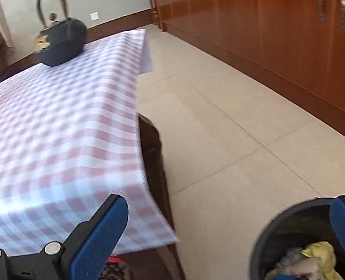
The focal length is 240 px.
In this photo, of the black trash bin seen at (320, 264) and the spot at (179, 96), the one closer to the camera is the black trash bin seen at (320, 264).
The distance from the spot at (179, 96) to the spot at (192, 26) is 69 centimetres.
Between the spot at (123, 24) and the spot at (156, 60), the one that comes first in depth is the spot at (156, 60).
The spot at (263, 132) sits 85 centimetres from the camera.
In the real scene, the spot at (156, 60) and the black trash bin seen at (320, 264) are separated by 158 centimetres, point to point.
In camera coordinates, the spot at (192, 26) has a depth of 156 centimetres.
The 3D distance between the spot at (263, 132) and the spot at (123, 24) comes to 233 centimetres.
